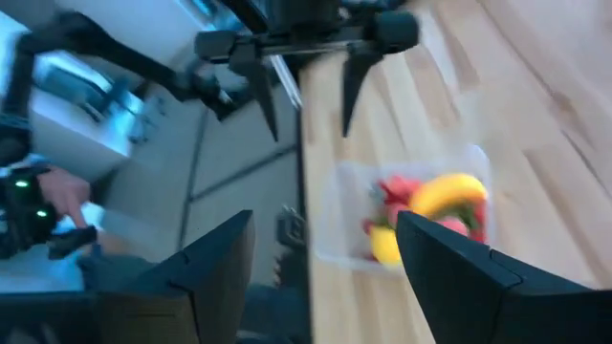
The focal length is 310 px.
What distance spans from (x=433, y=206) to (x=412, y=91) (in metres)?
0.229

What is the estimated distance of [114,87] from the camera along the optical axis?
3.720m

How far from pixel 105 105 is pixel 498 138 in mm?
4222

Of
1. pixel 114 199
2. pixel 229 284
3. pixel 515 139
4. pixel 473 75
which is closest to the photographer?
pixel 229 284

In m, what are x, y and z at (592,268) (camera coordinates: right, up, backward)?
(0.268, -0.091, -0.288)

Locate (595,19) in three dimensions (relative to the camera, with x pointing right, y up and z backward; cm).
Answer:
(36.7, 19.2, -39.3)

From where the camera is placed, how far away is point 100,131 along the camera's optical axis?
359.1cm

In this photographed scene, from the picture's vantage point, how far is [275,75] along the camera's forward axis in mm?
784

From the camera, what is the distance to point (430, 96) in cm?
49.1

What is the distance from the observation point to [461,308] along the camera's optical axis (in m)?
0.073

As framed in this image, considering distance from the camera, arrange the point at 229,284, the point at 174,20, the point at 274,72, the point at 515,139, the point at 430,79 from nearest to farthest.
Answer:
1. the point at 229,284
2. the point at 515,139
3. the point at 430,79
4. the point at 274,72
5. the point at 174,20

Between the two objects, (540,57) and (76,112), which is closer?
(540,57)

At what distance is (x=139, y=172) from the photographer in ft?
11.027

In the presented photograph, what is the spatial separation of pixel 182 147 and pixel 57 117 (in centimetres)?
152.1

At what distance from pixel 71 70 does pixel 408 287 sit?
4.287 meters

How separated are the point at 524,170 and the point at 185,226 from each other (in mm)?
2284

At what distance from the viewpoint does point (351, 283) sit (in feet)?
1.399

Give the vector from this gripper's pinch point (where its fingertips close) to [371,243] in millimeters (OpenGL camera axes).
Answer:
(73, -73, -287)

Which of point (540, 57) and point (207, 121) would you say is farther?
point (207, 121)

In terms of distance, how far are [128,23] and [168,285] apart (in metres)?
4.807

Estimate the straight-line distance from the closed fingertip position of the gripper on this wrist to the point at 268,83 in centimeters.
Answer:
18.5

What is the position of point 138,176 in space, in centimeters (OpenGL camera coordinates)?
(-180.2, -5.5, -333.6)

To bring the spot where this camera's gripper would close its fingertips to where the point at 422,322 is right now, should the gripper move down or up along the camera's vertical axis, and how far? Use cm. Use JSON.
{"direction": "down", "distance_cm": 15.4}

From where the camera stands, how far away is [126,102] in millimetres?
3881

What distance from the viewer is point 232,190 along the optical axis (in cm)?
214.5

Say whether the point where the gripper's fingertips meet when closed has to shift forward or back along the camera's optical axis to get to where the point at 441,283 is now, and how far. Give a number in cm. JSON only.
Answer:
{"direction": "back", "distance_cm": 2.8}

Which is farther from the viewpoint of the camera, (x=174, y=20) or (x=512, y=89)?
(x=174, y=20)
